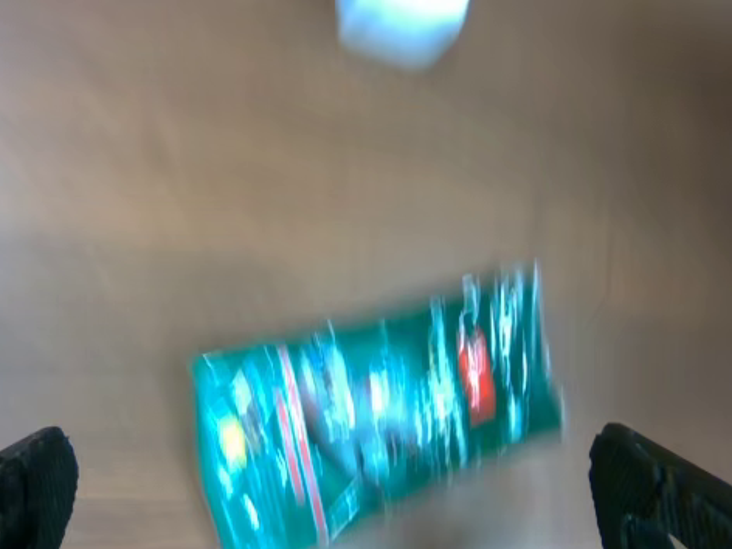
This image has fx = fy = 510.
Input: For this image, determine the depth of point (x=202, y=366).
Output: Along the camera's viewing axis, point (x=202, y=366) is 29.3 centimetres out.
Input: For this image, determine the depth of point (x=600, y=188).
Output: Along the camera's viewing axis, point (x=600, y=188) is 50.1 centimetres out.
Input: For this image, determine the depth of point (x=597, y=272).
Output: Along the camera's viewing axis, point (x=597, y=272) is 49.0 centimetres out.
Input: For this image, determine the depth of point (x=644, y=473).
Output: Along the camera's viewing axis, point (x=644, y=473) is 8.1 centimetres out.
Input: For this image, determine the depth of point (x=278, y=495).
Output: Along the camera's viewing axis, point (x=278, y=495) is 30.6 centimetres out.
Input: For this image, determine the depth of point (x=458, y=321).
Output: Along the camera's viewing axis, point (x=458, y=321) is 39.0 centimetres out.
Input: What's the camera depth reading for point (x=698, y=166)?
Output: The camera depth at point (x=698, y=166) is 59.5 centimetres.
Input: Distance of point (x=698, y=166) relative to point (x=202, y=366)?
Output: From point (x=202, y=366) to point (x=698, y=166) it is 59.2 centimetres.
